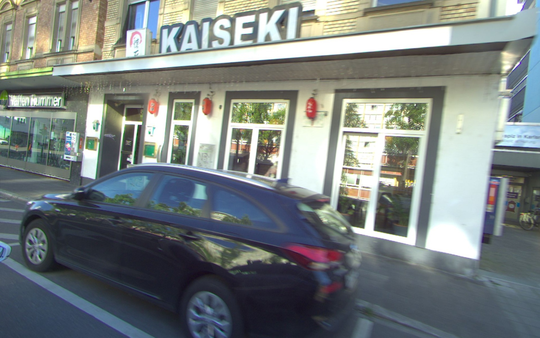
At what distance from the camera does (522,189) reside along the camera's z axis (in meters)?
17.2

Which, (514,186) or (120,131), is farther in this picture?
(514,186)

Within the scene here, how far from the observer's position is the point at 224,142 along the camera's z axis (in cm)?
756

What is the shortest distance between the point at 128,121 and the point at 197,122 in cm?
425

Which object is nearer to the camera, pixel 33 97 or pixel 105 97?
pixel 105 97

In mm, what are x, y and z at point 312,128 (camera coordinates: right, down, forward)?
(968, -1080, 6530)

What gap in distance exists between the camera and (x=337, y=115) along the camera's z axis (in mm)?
6257

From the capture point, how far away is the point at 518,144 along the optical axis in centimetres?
957

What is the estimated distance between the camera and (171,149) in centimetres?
851

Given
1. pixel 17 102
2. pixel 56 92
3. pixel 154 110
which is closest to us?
pixel 154 110

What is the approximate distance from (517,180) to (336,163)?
1968 centimetres

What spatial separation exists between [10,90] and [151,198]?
1577cm

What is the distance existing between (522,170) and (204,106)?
1860 centimetres

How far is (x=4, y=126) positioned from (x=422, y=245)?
19253 mm

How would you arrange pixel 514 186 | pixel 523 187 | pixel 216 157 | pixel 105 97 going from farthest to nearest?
pixel 514 186 → pixel 523 187 → pixel 105 97 → pixel 216 157

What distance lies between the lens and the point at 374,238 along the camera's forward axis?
18.9ft

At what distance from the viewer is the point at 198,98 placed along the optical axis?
26.5 ft

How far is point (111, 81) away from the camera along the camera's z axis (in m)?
9.12

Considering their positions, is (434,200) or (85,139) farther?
(85,139)

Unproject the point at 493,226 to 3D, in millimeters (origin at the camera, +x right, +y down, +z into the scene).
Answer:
(4067, 882, 5082)

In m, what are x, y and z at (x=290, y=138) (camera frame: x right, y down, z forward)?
(0.46, -0.89, 6.67)

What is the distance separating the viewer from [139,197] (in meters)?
2.78

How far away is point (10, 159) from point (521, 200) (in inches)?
1108
